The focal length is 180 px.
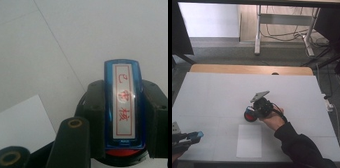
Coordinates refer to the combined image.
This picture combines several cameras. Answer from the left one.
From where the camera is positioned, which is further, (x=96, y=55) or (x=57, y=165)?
(x=96, y=55)

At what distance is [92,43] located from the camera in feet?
0.597

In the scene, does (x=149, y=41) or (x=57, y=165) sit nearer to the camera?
(x=57, y=165)

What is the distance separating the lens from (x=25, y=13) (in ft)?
0.675

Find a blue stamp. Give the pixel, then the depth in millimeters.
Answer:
(124,106), 83 millimeters

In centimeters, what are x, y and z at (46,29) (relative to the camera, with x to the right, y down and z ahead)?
(-3.9, -5.7, 19.4)

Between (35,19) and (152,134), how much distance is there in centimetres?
17.8

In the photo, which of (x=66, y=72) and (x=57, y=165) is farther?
(x=66, y=72)

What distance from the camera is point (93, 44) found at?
181 mm

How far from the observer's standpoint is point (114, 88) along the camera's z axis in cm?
8.7

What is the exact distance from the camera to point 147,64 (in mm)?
167

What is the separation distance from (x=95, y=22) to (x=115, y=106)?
0.134 meters

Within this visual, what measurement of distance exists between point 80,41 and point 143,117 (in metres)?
0.123

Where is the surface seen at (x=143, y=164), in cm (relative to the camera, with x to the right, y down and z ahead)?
(4.6, 6.2, 13.2)

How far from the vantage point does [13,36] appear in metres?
0.194

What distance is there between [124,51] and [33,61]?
8.9 cm

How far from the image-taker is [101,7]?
0.201m

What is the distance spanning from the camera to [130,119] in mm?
82
